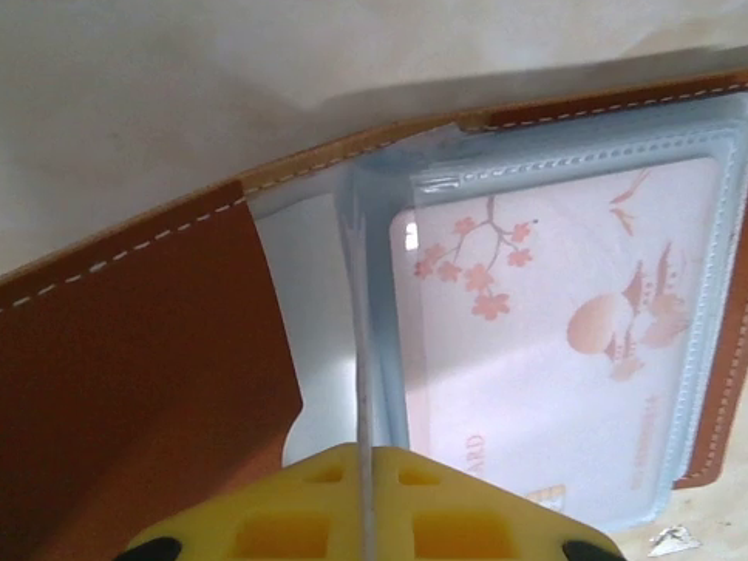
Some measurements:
If we only count the gripper's forward direction, how far is the blossom-printed credit card from the fingertips? around 1.9 cm
In the wrist cam view, is the blossom-printed credit card up or down from where the gripper points, and by how much? up by 2.0 cm
Checking alignment with the blossom-printed credit card: does the arm go left or right? right
